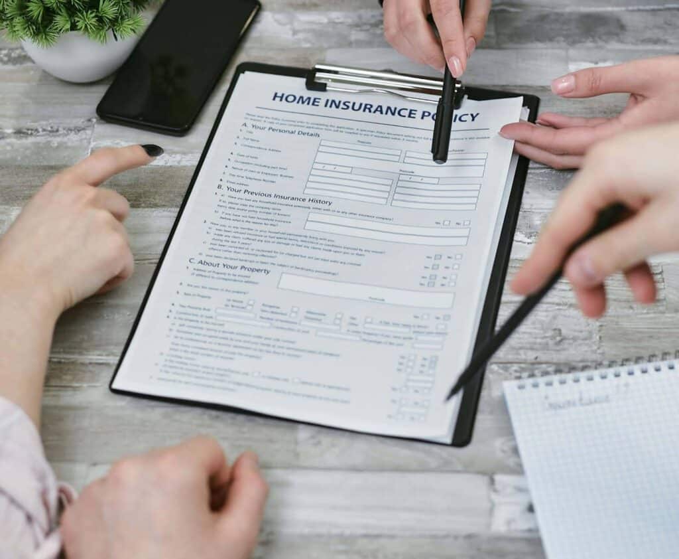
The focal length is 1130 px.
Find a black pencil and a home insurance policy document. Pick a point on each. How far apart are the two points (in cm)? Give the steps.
Black pencil: pixel (530, 303), depth ≈ 63.2 cm
Home insurance policy document: pixel (329, 261), depth ≈ 75.6 cm
Offset in the image plane ≈ 11.7 cm
Depth offset = 75.6 − 63.2 = 12.4 cm
Total distance = √(offset in the image plane² + depth offset²) = √(11.7² + 12.4²) = 17.0 cm
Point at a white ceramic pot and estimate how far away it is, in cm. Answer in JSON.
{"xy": [81, 56], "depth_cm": 83.7}
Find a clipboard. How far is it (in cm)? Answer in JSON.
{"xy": [411, 93], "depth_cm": 83.6}
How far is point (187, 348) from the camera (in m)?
0.73
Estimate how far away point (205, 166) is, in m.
0.81
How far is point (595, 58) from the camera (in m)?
0.86
